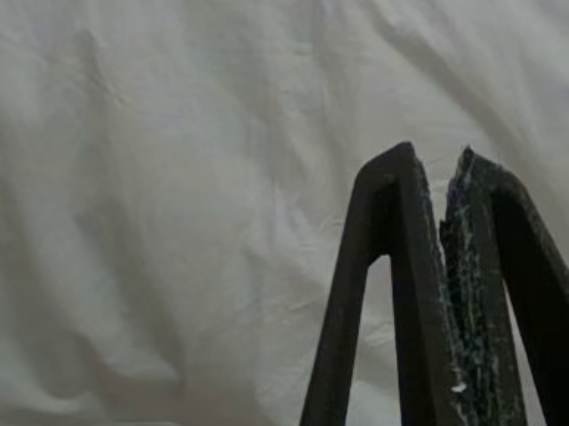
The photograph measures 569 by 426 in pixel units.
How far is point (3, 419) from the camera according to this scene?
2.409 ft

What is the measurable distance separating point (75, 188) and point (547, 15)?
332 millimetres

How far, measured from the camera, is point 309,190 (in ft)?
2.064

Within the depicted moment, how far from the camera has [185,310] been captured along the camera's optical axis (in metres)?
0.651

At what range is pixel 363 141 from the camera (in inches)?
24.37

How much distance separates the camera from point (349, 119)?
61.9 cm

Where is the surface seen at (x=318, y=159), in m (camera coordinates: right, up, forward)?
(0.023, 0.035, 0.625)

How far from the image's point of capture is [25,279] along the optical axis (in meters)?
0.683

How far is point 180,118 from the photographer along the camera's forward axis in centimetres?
63.2

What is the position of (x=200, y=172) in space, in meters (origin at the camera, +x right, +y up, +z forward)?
(-0.054, 0.026, 0.634)

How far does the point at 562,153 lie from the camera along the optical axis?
0.621m

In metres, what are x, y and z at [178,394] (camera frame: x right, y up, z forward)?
(-0.076, -0.132, 0.701)

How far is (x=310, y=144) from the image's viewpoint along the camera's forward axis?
624 millimetres
